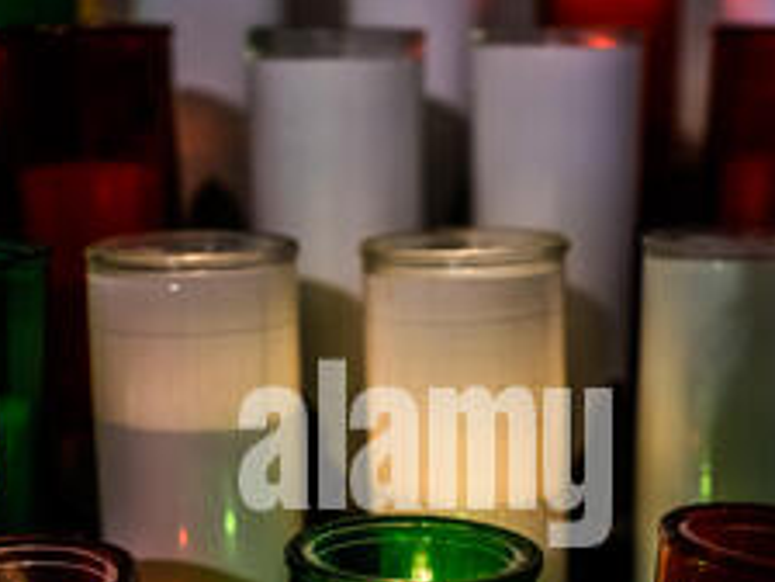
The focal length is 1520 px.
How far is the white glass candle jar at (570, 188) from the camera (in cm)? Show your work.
Edges: (579, 35), (579, 387)
Real span ≈ 18.0 cm
Span in the image = 387 - 35 = 352 px
Distance from the camera = focal length * real span / span in the image = 1520 * 18.0 / 352 = 77.7 cm
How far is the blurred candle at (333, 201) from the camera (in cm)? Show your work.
Edges: (313, 27), (313, 399)
Real span ≈ 18.6 cm
Span in the image = 399 - 27 = 372 px
Distance from the camera = focal length * real span / span in the image = 1520 * 18.6 / 372 = 76.0 cm
